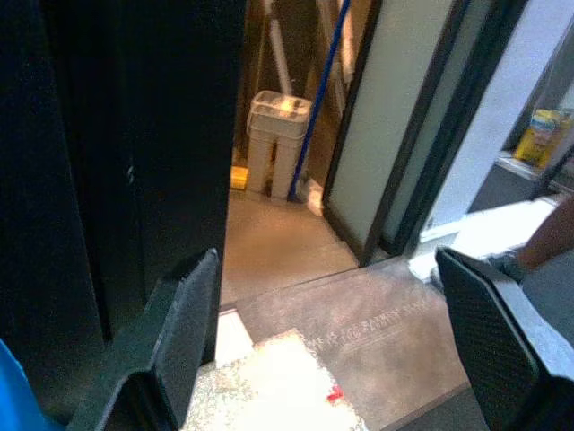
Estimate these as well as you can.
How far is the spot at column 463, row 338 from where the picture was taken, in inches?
about 3.6 inches
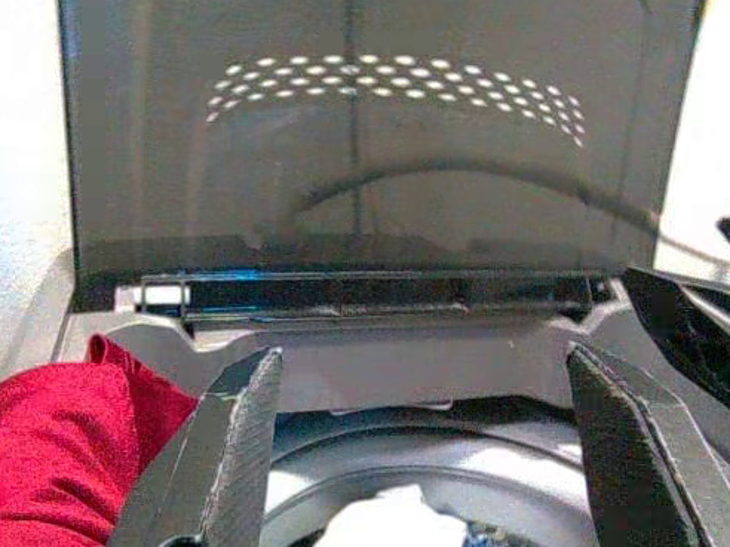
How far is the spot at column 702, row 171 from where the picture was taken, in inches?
about 27.7 inches
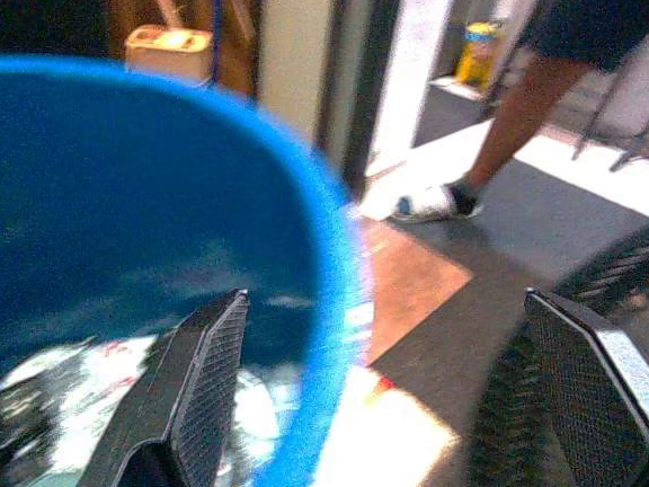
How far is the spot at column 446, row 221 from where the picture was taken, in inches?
about 47.7 inches
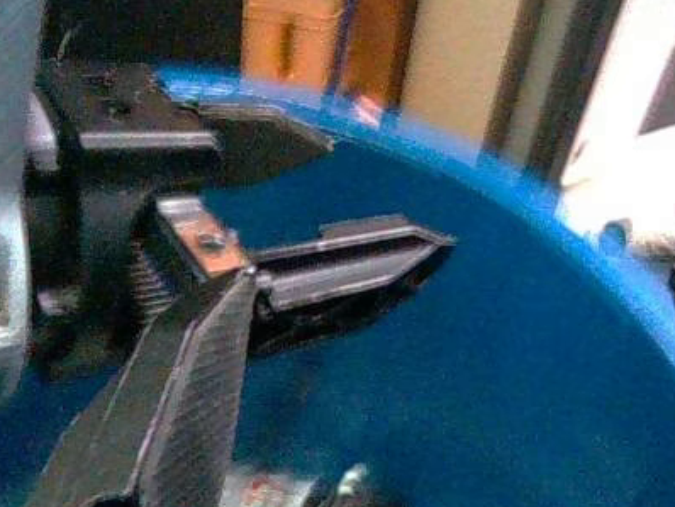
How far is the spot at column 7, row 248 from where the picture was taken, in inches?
about 4.5 inches
